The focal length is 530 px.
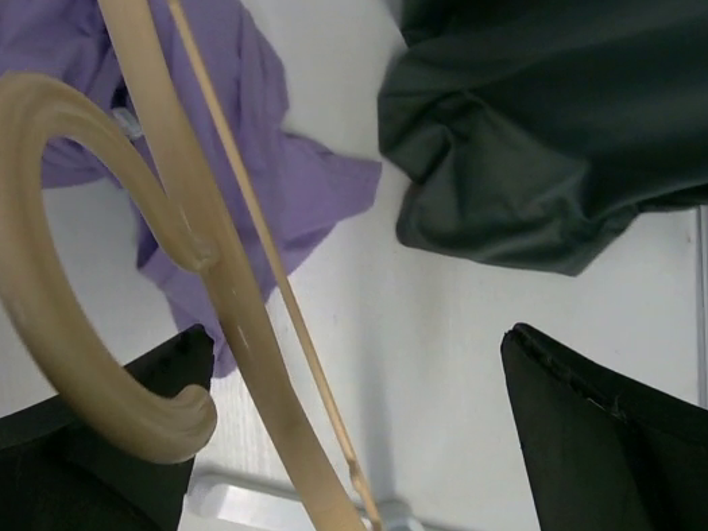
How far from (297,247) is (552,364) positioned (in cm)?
33.7

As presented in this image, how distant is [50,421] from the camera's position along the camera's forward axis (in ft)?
0.281

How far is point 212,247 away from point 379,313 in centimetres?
35.1

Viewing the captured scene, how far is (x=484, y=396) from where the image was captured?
51.5 cm

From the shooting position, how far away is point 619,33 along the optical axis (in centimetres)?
29.1

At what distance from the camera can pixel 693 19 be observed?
264 mm

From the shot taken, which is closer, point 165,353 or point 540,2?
point 165,353

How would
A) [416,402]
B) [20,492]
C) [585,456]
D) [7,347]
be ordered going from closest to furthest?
1. [20,492]
2. [585,456]
3. [7,347]
4. [416,402]

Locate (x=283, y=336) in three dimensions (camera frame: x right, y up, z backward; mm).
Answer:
(-60, -60, -456)

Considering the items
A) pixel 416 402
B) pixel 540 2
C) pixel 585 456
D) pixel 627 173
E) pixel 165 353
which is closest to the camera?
pixel 585 456

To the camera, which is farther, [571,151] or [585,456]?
[571,151]

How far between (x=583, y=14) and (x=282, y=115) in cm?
22.8

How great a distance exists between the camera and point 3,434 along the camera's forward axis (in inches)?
3.08

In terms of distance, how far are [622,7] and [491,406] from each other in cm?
36.7

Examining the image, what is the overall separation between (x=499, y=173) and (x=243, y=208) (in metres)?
0.247

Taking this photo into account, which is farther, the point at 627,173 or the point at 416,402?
the point at 416,402

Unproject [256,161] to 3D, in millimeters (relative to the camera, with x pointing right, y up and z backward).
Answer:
(-70, 75, -380)

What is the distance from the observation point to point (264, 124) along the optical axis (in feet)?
1.293

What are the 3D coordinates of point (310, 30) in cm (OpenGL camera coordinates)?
(-3.7, 20.0, -44.7)

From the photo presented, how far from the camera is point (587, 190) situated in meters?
0.498

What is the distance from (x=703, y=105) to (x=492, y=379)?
0.299m

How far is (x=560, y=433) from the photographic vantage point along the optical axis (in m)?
0.107

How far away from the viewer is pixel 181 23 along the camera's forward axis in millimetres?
352
